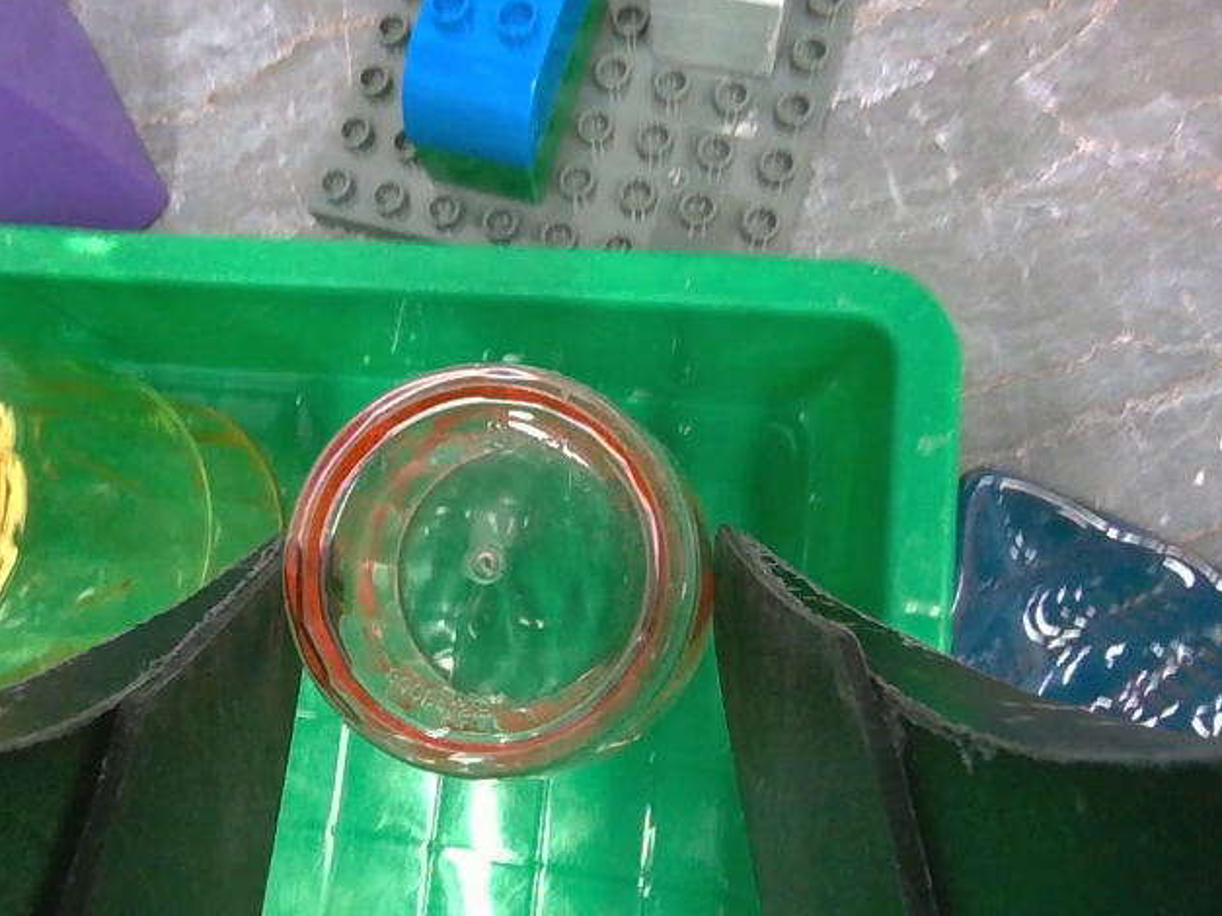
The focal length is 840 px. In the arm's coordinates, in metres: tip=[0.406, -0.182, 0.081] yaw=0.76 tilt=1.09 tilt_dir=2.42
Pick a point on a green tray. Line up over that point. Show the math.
Green tray: pixel (778, 361)
Going straight down, the gripper lands at: (513, 559)
Error right in the image: about 0.052 m
Error up in the image: about 0.043 m
Image right, in the arm's axes = (cos(yaw), sin(yaw)) = (cos(0.76), sin(0.76)) = (0.725, 0.689)
Image up, in the arm's axes = (-sin(yaw), cos(yaw)) = (-0.689, 0.725)
Move = error right * image right + error up * image up = 0.052 * (0.725, 0.689) + 0.043 * (-0.689, 0.725) = (0.008, 0.067) m
New position = tip + move = (0.406, -0.182) + (0.008, 0.067) = (0.414, -0.115) m
Distance to move = sqrt(0.008^2 + 0.067^2) = 0.067 m
Lined up already (within 0.02 m)? 0.067 >= 0.02, so no
